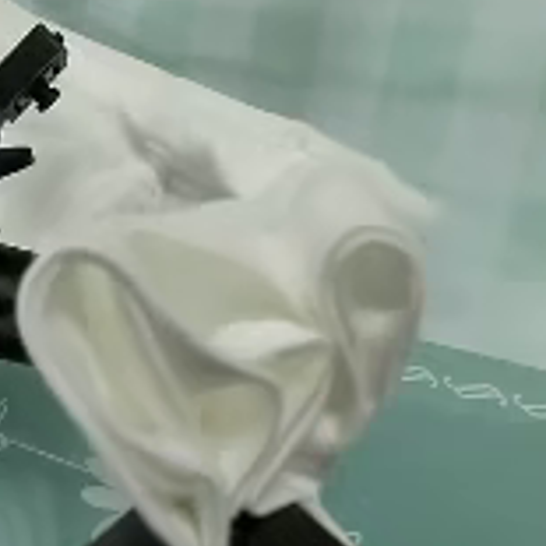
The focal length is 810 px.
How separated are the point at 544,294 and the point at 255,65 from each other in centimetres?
20.0

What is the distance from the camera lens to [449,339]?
16.80 inches

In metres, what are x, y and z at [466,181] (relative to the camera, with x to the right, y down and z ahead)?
(0.098, -0.046, 0.424)

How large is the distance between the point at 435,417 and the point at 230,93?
0.702 feet

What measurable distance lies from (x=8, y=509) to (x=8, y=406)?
0.225ft

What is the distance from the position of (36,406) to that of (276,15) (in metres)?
0.29

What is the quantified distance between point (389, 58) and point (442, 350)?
0.510 ft

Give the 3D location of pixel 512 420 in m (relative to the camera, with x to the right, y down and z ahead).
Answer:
(0.120, 0.075, 0.414)

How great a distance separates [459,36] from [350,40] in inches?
2.22

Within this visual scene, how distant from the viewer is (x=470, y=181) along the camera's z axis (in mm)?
423

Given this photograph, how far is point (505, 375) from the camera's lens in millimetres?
416

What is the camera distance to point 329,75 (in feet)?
1.48

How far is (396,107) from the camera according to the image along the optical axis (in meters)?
0.44

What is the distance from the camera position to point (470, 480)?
1.381 ft

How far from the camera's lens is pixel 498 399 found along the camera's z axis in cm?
41.7

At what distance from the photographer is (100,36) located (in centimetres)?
50.2

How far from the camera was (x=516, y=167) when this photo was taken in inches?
16.35

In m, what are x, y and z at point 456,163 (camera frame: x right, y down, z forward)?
(0.093, -0.055, 0.426)
